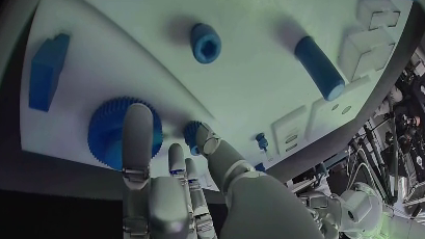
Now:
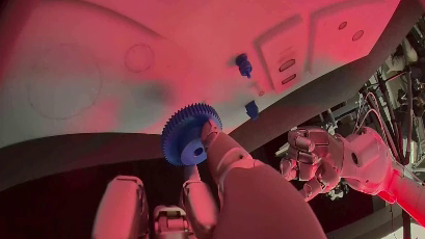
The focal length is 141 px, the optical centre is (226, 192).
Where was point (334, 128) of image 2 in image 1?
[326, 177]
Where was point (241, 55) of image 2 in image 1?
[260, 134]
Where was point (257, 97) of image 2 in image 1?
[266, 161]
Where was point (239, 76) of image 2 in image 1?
[257, 148]
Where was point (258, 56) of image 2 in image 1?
[272, 134]
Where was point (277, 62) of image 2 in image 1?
[285, 138]
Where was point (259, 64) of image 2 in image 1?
[272, 140]
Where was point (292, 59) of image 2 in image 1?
[295, 135]
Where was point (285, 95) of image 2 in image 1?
[286, 157]
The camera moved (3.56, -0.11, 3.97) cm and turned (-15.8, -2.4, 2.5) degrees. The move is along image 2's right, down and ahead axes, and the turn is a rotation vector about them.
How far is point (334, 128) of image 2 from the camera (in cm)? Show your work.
Same point in image 1: (326, 177)
Lens distortion: too large to triangulate
Depth ~ 105.4 cm
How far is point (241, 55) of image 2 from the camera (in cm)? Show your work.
Same point in image 1: (260, 134)
Lens distortion: too large to triangulate
Depth ~ 11.9 cm
